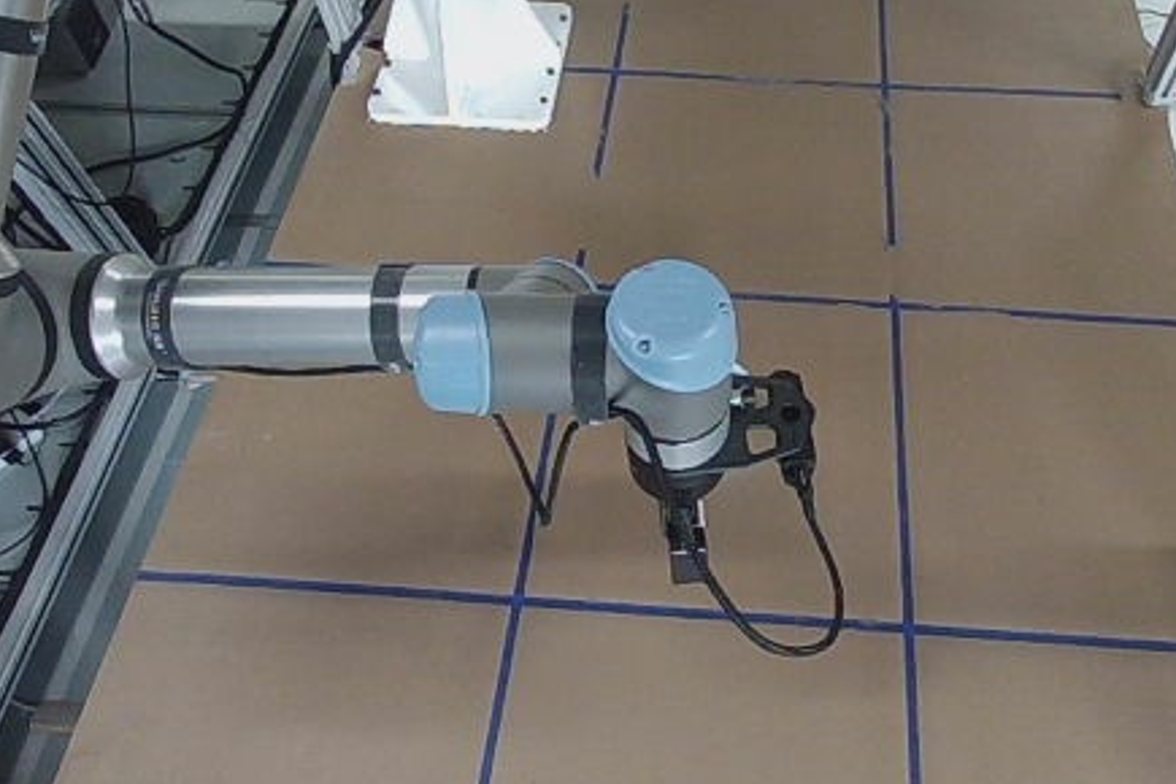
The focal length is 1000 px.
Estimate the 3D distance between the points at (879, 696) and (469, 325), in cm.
60.4
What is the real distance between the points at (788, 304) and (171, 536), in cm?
73.6
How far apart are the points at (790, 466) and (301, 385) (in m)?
0.70
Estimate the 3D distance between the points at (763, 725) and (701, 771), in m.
0.07
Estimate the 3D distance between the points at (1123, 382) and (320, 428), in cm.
93.5
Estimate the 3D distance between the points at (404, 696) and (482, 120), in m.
0.79
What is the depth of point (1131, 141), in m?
1.40
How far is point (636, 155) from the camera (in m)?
1.39
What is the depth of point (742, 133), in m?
1.41
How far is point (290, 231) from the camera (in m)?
1.30
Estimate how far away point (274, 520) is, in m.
1.07
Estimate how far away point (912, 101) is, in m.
1.45
